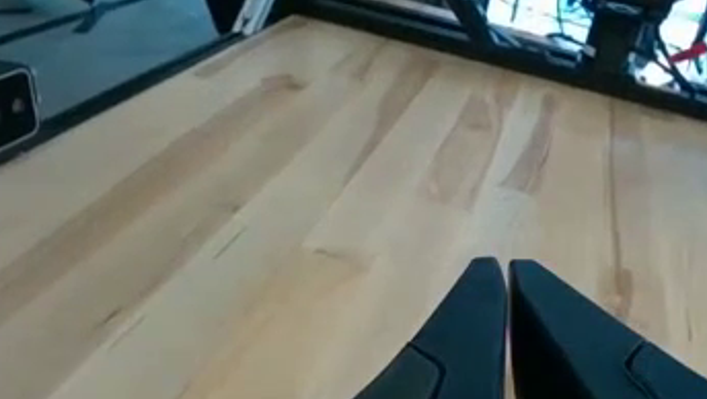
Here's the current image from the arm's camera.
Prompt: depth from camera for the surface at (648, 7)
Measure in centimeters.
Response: 65.7 cm

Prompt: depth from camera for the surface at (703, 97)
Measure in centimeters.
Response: 68.2 cm

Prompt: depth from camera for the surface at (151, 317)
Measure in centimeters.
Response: 33.6 cm

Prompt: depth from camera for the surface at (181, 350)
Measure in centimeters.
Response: 32.0 cm

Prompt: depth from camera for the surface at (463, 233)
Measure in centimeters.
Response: 43.2 cm

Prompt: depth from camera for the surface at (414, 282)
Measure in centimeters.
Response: 38.2 cm

